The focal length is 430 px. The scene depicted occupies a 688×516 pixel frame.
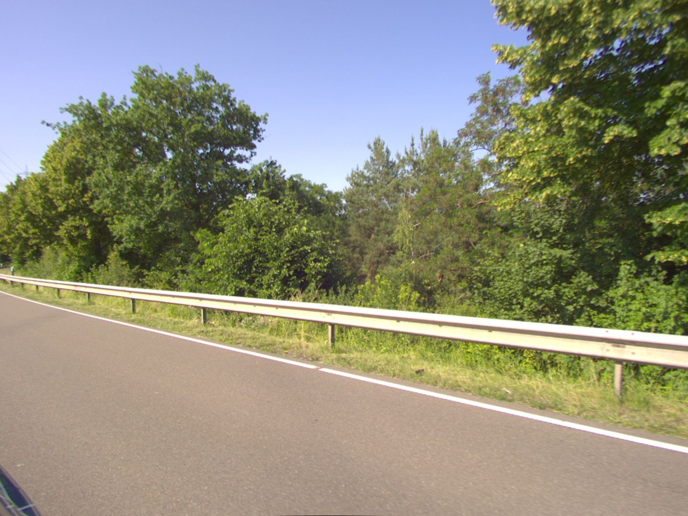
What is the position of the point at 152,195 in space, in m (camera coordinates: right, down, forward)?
(-7.33, -2.32, 16.16)

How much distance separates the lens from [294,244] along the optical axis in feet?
44.4

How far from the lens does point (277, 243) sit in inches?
495

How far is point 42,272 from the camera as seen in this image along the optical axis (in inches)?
1228

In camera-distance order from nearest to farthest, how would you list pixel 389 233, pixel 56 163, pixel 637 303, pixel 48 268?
1. pixel 637 303
2. pixel 56 163
3. pixel 389 233
4. pixel 48 268

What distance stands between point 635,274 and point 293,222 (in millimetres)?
9333

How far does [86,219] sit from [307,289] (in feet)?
55.3

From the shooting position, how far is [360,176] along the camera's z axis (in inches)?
1246

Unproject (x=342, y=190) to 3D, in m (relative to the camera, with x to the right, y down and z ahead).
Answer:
(-0.21, -5.68, 37.16)

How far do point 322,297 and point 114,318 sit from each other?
5.78 metres

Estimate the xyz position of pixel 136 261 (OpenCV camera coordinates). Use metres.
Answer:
(-12.52, 0.21, 25.48)

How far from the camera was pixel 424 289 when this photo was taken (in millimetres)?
24681

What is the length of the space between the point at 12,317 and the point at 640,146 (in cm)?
1561

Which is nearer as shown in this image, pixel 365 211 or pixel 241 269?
pixel 241 269

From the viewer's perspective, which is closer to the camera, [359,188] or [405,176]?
[405,176]

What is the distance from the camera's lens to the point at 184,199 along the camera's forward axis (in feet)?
50.9

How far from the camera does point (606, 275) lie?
7896 millimetres

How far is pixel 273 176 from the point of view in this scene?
17380 mm

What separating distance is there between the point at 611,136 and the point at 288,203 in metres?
12.0

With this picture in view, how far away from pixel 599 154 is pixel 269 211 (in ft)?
31.8

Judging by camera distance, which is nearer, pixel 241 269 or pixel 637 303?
pixel 637 303

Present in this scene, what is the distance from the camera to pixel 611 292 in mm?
7269

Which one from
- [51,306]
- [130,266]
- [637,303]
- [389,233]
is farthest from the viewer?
[389,233]
